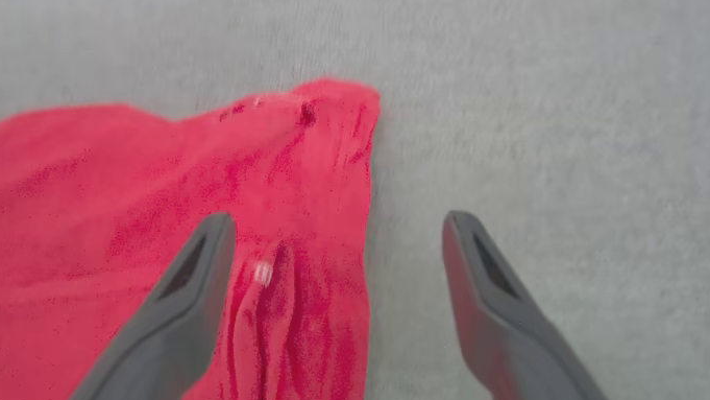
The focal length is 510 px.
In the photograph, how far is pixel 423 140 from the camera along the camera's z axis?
24.3 centimetres

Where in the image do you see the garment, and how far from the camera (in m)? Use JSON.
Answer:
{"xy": [26, 232], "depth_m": 0.241}

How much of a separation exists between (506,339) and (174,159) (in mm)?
198

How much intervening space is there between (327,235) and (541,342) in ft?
0.447

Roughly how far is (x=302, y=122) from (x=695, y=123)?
0.177 meters

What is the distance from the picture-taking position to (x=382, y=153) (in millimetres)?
243

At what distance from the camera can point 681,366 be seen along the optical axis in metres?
0.196

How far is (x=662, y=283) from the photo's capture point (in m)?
0.207

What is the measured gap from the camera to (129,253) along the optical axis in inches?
9.02

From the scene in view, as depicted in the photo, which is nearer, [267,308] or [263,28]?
[267,308]

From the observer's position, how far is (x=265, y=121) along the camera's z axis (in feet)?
0.752

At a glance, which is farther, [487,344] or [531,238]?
[531,238]

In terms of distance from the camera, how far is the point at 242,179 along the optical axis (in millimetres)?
231

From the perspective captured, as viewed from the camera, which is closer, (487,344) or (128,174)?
(487,344)

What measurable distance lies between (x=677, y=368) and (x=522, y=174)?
0.293ft

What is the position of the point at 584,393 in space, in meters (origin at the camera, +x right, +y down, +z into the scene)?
(0.030, 0.025, 0.071)

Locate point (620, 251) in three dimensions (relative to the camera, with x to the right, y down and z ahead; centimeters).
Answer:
(10.6, 2.0, 21.3)

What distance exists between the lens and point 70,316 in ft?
0.730
